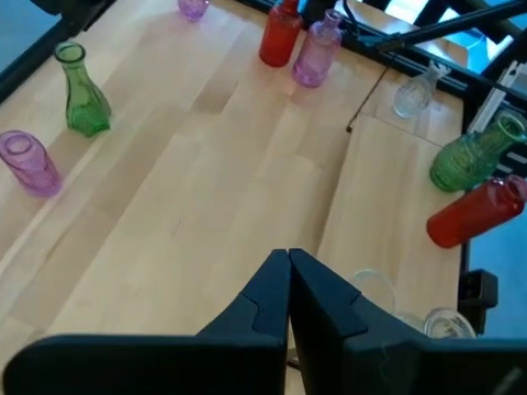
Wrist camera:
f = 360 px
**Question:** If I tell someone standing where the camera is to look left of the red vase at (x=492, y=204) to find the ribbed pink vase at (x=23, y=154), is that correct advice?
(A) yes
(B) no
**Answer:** A

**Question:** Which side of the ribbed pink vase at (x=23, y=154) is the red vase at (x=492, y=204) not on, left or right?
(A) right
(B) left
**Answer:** B

